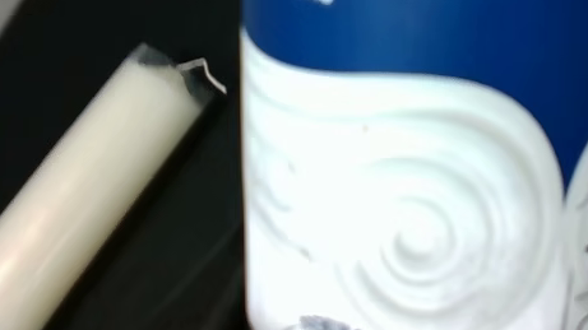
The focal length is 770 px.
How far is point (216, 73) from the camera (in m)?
0.427
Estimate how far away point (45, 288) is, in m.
0.382
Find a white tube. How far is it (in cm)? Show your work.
Location: (86, 185)
Edges: (37, 171), (114, 227)
Size in the image = √((114 − 37)² + (227 − 171)²) = 95 px
Actual size ≈ 4.7 cm
Distance = focal length × actual size ÷ size in the image = 770 × 4.7 ÷ 95 = 38.1 cm
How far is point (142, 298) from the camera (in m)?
0.403
